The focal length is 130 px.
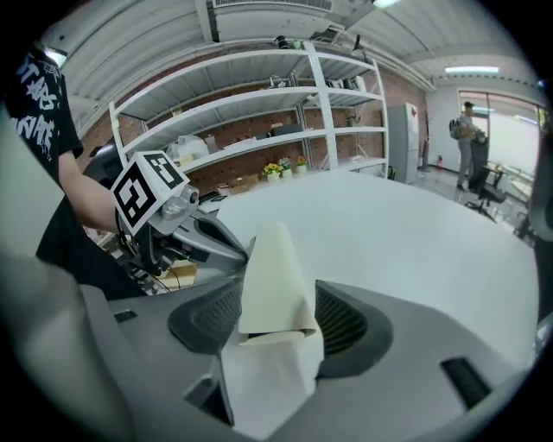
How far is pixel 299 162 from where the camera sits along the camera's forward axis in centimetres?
142.6

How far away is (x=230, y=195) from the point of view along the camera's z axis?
1282 mm

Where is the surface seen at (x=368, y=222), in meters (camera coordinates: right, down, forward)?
(0.177, 0.008, 0.226)

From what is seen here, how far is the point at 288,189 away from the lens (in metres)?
0.499

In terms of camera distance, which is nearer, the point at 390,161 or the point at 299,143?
the point at 299,143

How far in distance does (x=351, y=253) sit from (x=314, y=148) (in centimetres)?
198.7

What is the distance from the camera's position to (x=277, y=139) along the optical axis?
1.034 m

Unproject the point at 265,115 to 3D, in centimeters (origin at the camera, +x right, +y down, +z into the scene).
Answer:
(-15.9, -133.2, 143.0)

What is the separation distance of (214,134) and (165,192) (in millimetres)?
1775

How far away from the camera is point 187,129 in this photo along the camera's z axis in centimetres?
107.2

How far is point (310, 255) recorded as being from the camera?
0.195m

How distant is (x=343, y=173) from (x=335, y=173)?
0.040 meters

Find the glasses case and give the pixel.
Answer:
(270,268)

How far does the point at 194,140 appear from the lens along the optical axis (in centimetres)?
93.4

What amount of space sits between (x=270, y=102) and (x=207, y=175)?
1.172 m

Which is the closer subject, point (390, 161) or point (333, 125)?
point (333, 125)

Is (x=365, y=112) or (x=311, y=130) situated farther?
(x=365, y=112)

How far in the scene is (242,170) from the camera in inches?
65.88
